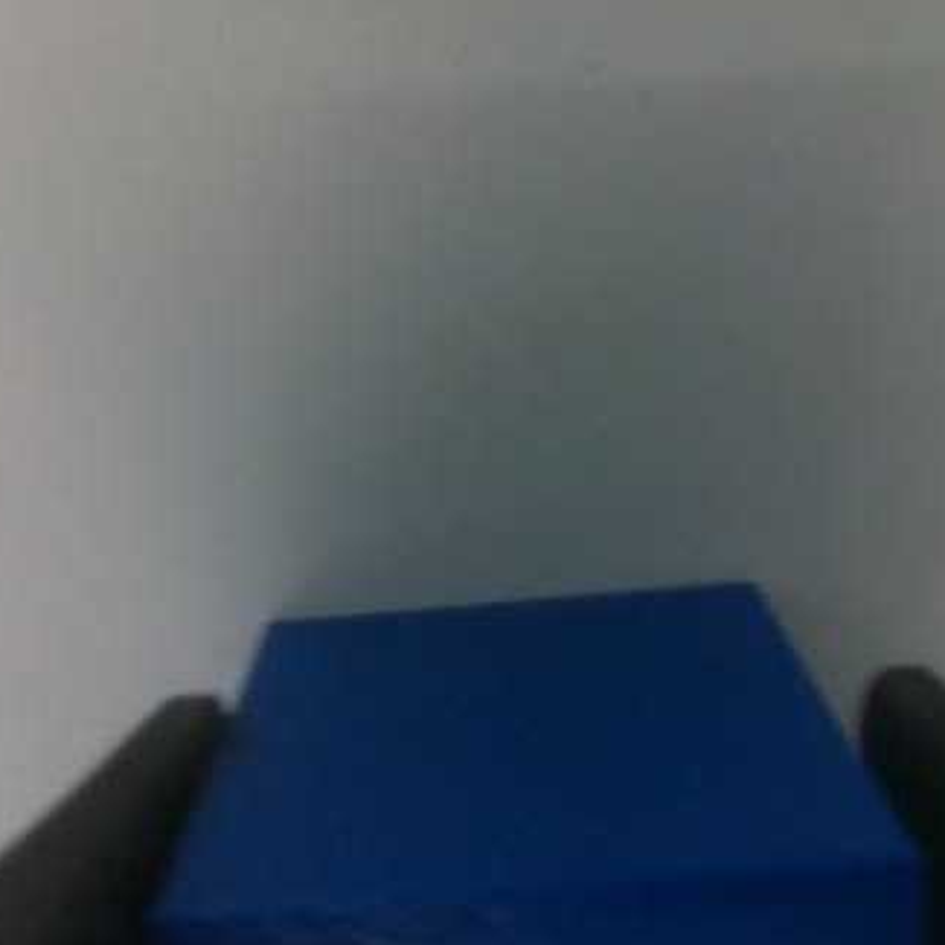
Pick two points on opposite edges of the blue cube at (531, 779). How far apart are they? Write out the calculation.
Real size: about 5.2 cm
Endpoints: (213, 779), (867, 779)
Size in the image = 867 - 213 = 654 px
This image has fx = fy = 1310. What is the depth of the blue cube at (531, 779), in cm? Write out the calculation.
Depth = focal length * real size / size in the image = 1310 * 5.2 / 654 = 10.4 cm
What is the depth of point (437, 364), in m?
0.13
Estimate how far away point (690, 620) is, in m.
0.13
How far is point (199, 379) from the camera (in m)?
0.13
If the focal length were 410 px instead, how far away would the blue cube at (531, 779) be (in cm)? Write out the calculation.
Depth = focal length * real size / size in the image = 410 * 5.2 / 654 = 3.3 cm
